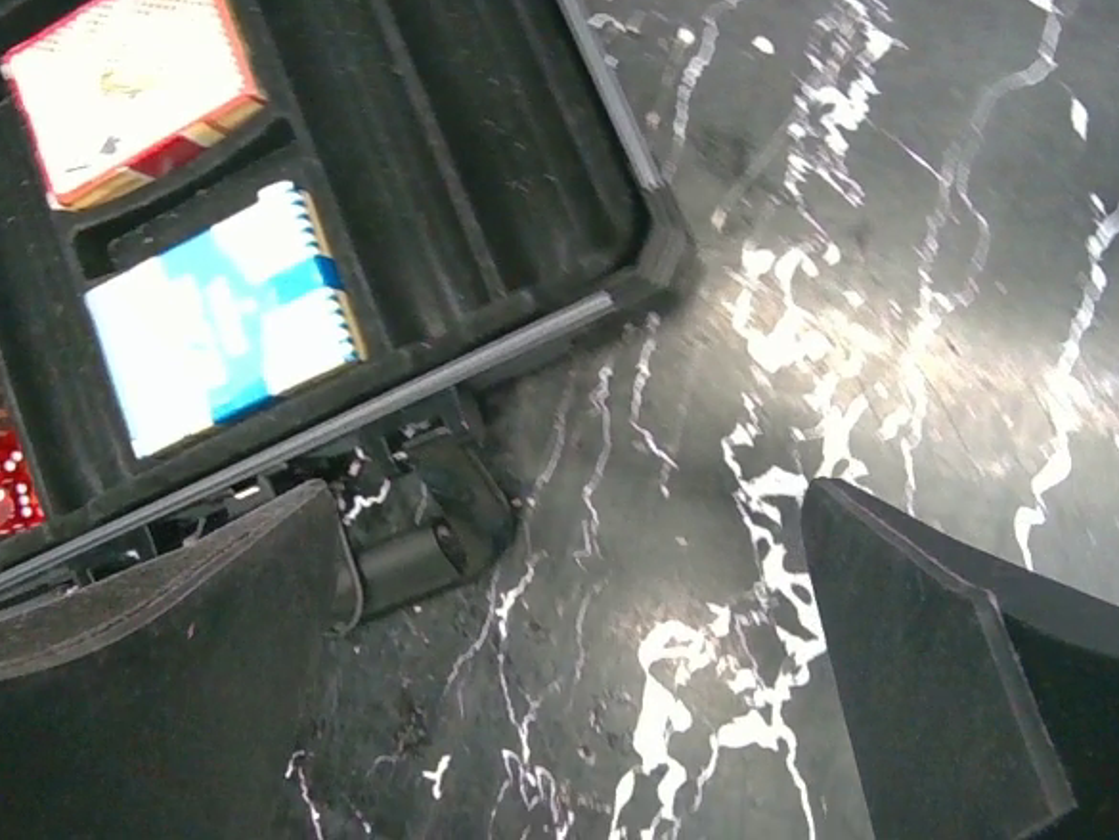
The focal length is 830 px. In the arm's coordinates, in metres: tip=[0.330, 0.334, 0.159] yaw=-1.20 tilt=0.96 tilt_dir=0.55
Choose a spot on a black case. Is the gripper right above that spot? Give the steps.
Black case: pixel (448, 127)
Where the gripper would land: (675, 470)
Gap right in the picture ≈ -0.072 m
Gap up in the picture ≈ 0.117 m
Picture right, in the arm's axes = (cos(yaw), sin(yaw)) = (cos(-1.20), sin(-1.20)) = (0.362, -0.932)
Picture up, in the arm's axes = (-sin(yaw), cos(yaw)) = (0.932, 0.362)
Move = gap right × picture right + gap up × picture up = -0.072 × (0.362, -0.932) + 0.117 × (0.932, 0.362) = (0.083, 0.109) m
New position = tip + move = (0.330, 0.334) + (0.083, 0.109) = (0.413, 0.443) m
Distance to move = √(0.083² + 0.109²) = 0.137 m
Lined up (within 0.02 m)? 0.137 ≥ 0.02, so no
